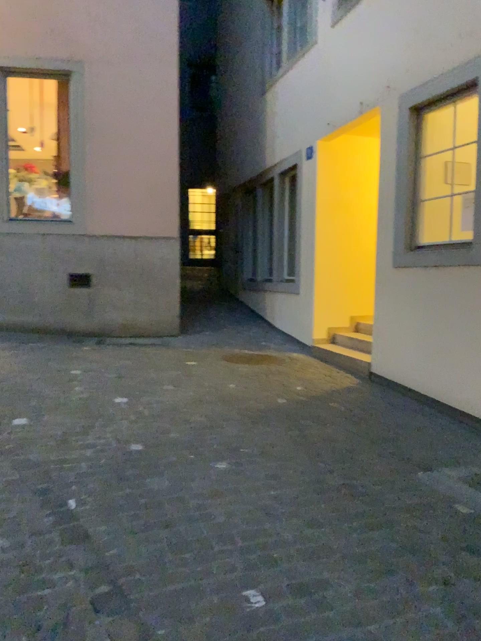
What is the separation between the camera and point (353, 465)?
127 inches

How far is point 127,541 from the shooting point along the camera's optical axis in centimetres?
232

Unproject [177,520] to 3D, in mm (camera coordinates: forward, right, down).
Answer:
(2510, -290, 977)

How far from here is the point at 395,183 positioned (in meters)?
4.72

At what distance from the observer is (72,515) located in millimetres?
2496

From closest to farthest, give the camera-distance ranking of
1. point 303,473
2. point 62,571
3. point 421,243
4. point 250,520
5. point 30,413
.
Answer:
point 62,571 < point 250,520 < point 303,473 < point 30,413 < point 421,243

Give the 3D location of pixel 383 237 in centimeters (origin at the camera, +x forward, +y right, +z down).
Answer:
(490, 132, -69)

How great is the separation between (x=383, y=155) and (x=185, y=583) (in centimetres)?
400

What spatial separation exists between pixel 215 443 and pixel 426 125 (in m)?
3.22

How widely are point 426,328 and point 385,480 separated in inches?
73.0

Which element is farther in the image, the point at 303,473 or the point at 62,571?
the point at 303,473

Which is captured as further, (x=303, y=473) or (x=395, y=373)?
(x=395, y=373)

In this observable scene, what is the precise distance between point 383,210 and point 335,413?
6.32 feet

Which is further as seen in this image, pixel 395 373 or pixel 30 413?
pixel 395 373

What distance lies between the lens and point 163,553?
7.36 feet

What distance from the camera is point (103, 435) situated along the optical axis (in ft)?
11.3

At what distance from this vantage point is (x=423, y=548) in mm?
2363

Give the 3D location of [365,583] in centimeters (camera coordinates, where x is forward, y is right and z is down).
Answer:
(210, 50, 106)

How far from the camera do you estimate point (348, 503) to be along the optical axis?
9.04 ft

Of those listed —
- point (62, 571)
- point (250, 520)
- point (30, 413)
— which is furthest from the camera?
point (30, 413)

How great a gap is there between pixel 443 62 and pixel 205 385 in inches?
128

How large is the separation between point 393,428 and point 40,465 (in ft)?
7.95

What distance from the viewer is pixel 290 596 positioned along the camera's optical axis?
2000mm
